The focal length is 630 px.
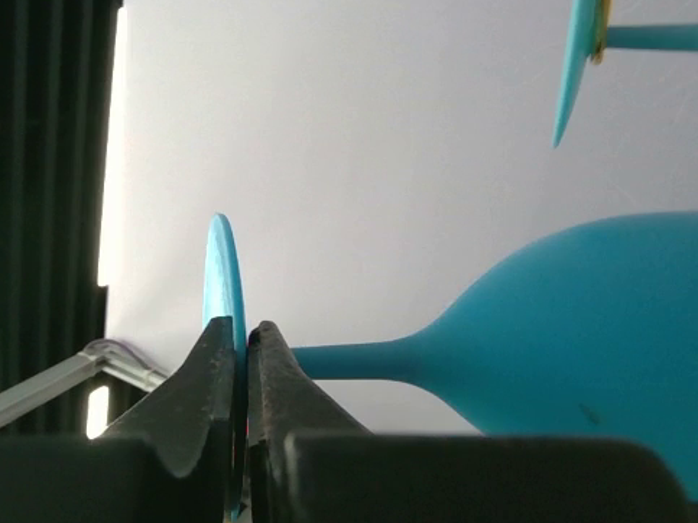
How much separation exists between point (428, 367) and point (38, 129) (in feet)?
7.247

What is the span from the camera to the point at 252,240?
32.96 inches

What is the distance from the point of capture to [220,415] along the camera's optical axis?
3.38 inches

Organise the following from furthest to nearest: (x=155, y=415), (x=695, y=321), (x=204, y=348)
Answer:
(x=695, y=321) > (x=204, y=348) > (x=155, y=415)

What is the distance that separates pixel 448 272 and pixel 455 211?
7.3cm

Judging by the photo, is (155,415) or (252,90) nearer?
(155,415)

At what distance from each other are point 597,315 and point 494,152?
1.863 ft

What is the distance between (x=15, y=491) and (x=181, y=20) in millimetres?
846

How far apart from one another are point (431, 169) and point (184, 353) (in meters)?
0.463

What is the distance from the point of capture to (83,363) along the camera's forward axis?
0.918 metres

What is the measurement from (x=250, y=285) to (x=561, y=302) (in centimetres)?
71.6

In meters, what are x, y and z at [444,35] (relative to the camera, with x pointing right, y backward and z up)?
(0.099, -0.692, 0.243)

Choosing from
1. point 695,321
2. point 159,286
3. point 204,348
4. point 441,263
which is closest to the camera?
point 204,348

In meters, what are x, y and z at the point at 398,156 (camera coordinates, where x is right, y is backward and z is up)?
(0.054, -0.742, 0.121)

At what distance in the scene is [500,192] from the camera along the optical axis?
28.17 inches

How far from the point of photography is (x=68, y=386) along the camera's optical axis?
88.5 cm

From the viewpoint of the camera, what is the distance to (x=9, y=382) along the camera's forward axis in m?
2.225

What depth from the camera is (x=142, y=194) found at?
34.61 inches

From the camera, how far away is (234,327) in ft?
0.424

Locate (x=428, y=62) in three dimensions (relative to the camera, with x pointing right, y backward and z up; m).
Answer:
(0.084, -0.705, 0.218)

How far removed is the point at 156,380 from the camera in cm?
92.8

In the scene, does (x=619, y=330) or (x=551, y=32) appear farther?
(x=551, y=32)

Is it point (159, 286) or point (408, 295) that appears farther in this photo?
point (159, 286)
